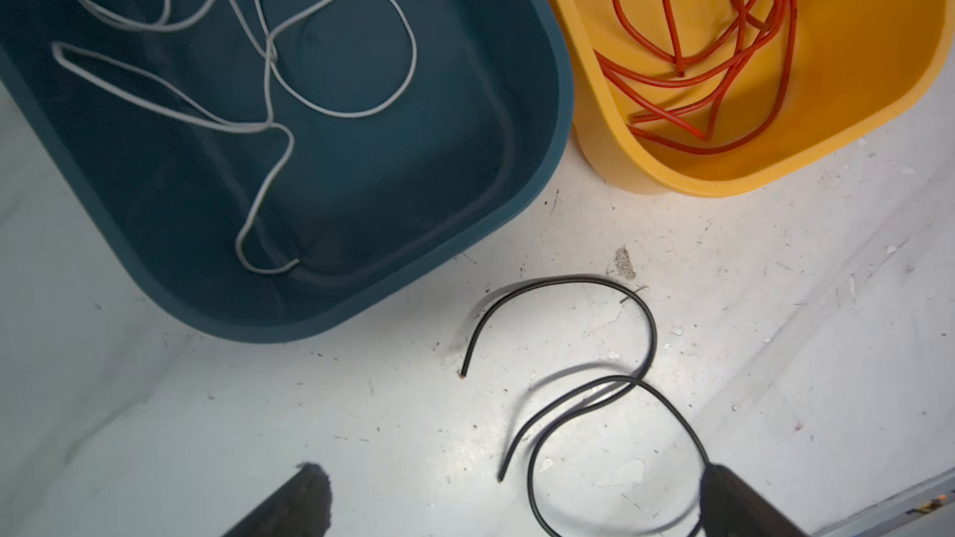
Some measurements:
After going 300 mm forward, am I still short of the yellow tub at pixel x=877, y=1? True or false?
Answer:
false
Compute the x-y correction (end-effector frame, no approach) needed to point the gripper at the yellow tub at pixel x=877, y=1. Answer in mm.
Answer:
right 170 mm / up 117 mm
